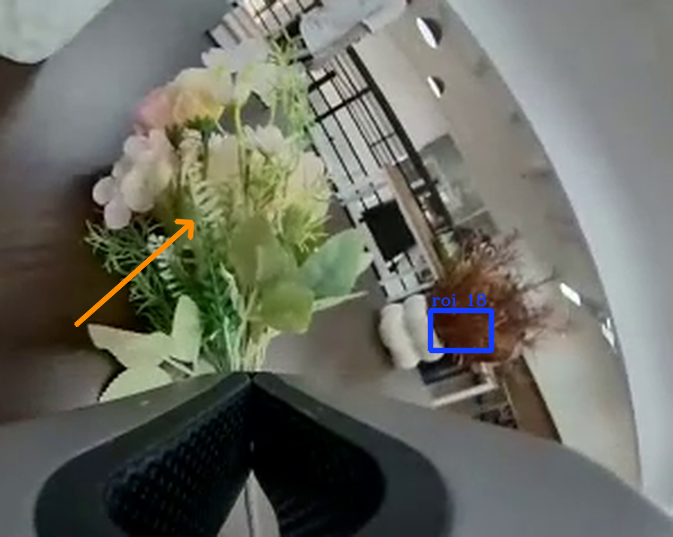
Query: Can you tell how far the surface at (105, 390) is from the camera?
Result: 13.4 centimetres
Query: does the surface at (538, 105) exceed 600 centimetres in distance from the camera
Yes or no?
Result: no
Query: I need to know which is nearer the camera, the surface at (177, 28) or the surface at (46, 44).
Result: the surface at (46, 44)
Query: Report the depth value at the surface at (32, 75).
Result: 13.0 centimetres
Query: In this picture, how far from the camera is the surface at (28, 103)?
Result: 12.6 centimetres
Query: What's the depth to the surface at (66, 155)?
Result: 14.5 centimetres
